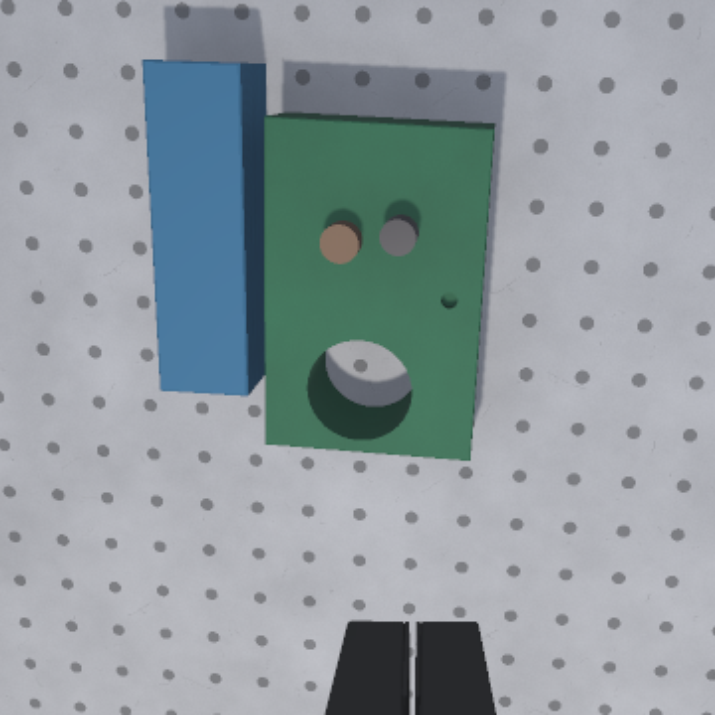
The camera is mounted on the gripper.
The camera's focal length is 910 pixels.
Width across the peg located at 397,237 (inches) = 0.5
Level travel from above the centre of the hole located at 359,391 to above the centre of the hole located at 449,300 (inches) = 2.1
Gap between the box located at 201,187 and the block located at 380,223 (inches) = 0.3
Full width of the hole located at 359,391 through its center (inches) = 1.7
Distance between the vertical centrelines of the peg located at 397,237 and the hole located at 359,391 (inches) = 2.6
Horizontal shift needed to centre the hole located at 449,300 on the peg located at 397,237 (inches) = 1.3
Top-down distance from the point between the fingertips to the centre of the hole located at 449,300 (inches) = 0.3
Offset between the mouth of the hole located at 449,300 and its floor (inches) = 0.2
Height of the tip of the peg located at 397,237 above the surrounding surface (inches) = 0.5
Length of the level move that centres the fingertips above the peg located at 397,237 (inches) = 1.5
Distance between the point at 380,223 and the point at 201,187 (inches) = 2.7
